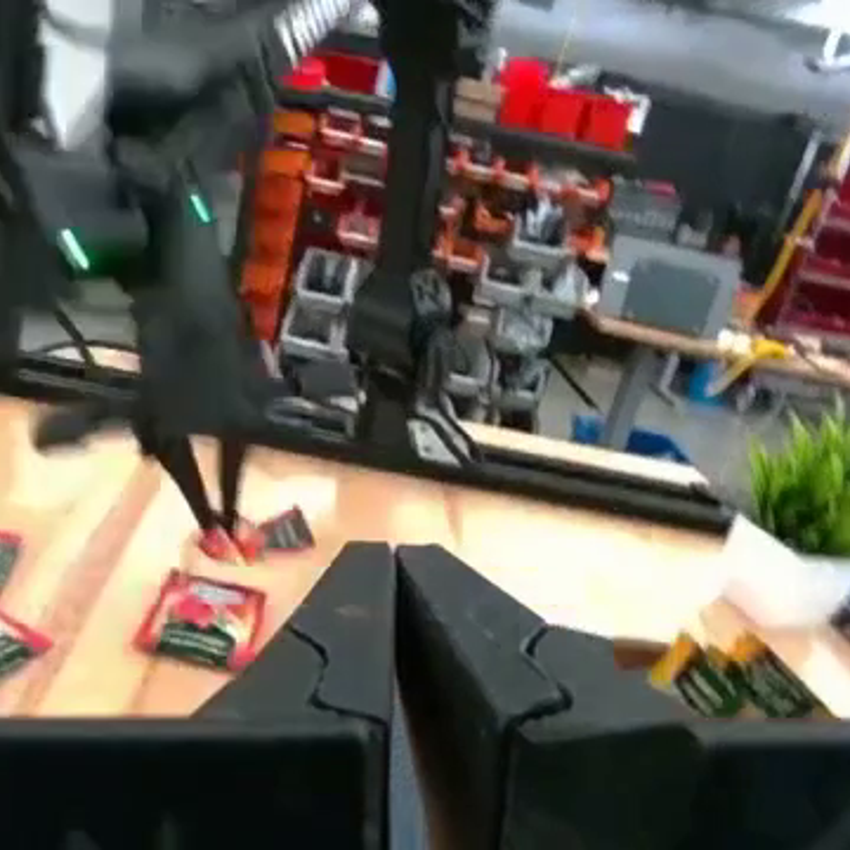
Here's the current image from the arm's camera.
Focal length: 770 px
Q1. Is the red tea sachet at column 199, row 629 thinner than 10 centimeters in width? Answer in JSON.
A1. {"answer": true}

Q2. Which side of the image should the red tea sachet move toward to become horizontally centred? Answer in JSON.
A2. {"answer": "right"}

